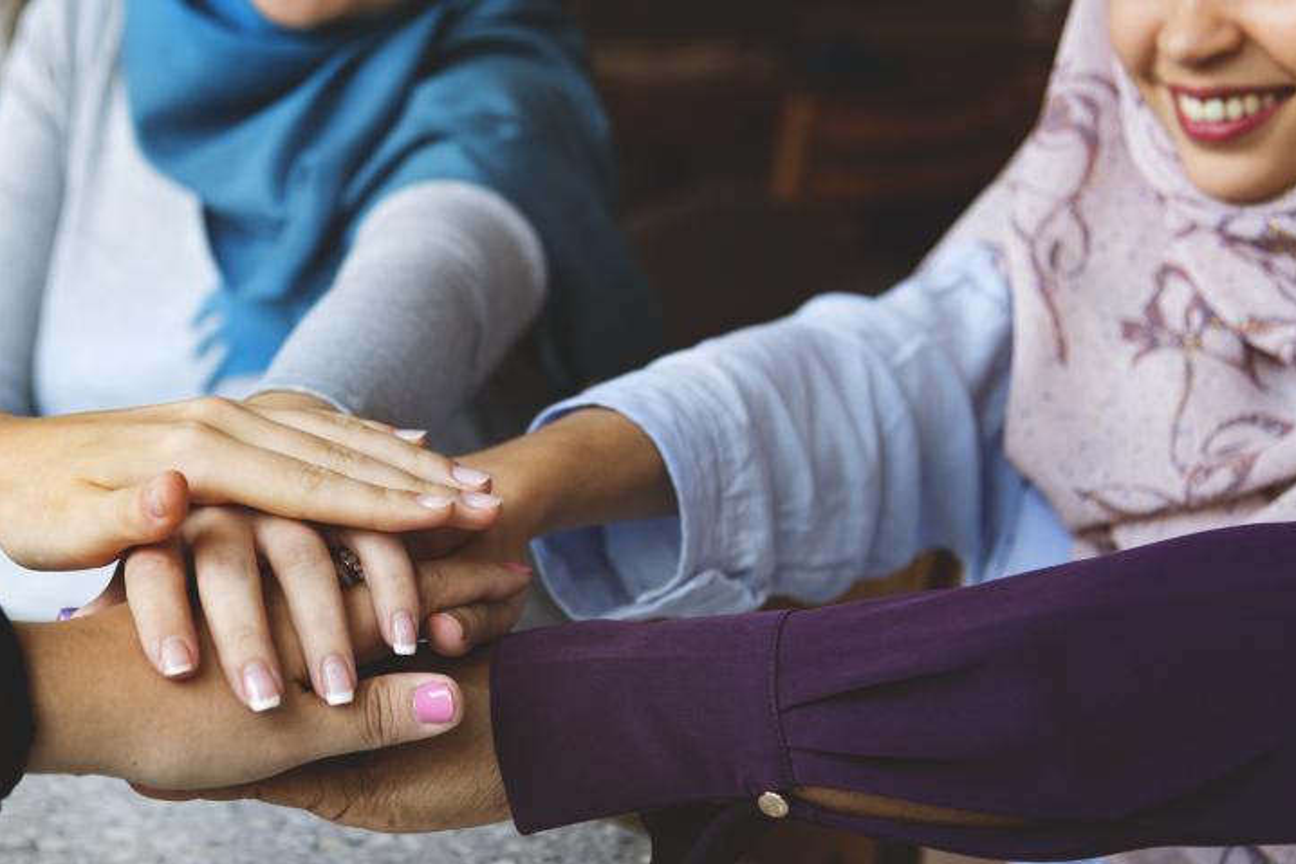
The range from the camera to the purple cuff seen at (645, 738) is 34.5 inches.
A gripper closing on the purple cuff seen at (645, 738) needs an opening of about 3.1 inches.
